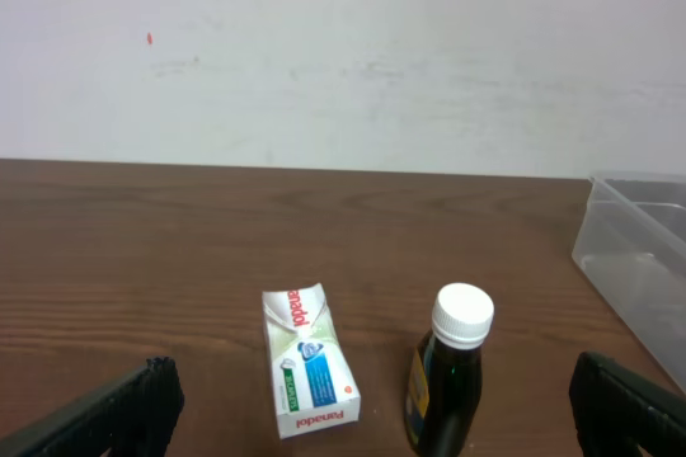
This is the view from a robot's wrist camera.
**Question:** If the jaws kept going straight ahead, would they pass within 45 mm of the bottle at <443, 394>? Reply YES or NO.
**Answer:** NO.

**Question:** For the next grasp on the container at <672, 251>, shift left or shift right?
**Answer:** The container at <672, 251> is positioned to the gripper's right.

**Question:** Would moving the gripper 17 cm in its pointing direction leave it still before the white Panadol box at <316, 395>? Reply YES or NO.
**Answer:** NO.

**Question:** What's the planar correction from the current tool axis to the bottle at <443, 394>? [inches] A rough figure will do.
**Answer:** The sideways and vertical offset from the gripper's axis to the bottle at <443, 394> is 2 in right and 4 in down.

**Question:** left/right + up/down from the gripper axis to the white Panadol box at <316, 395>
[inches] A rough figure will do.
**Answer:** To center the white Panadol box at <316, 395> on the tool axis, the gripper moves 1 in left and 5 in down.

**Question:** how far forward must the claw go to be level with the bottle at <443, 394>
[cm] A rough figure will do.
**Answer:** Along the gripper's pointing direction, the bottle at <443, 394> lies ahead of the fingertips by 9 cm.

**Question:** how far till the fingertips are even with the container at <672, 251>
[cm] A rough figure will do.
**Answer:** Depth-wise, along the approach, the container at <672, 251> lies in front of the fingers by 20 cm.

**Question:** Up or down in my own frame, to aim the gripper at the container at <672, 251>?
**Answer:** To aim directly at the container at <672, 251>, the end effector must shift, in its own frame, down.

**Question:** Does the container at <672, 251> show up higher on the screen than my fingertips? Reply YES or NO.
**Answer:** YES.

